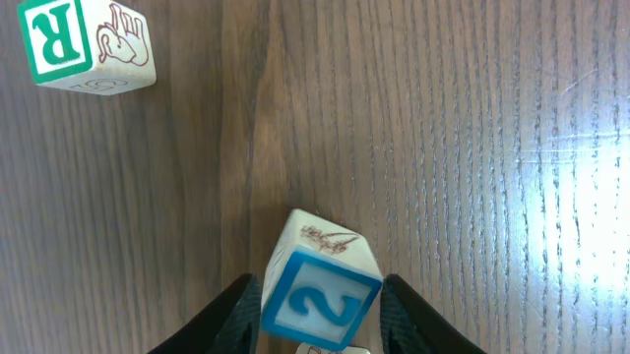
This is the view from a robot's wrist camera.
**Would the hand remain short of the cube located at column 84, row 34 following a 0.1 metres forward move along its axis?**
No

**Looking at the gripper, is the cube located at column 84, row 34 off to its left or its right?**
left

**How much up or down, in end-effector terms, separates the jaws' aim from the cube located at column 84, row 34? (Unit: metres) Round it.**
up by 0.07

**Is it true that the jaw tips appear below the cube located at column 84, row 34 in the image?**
Yes

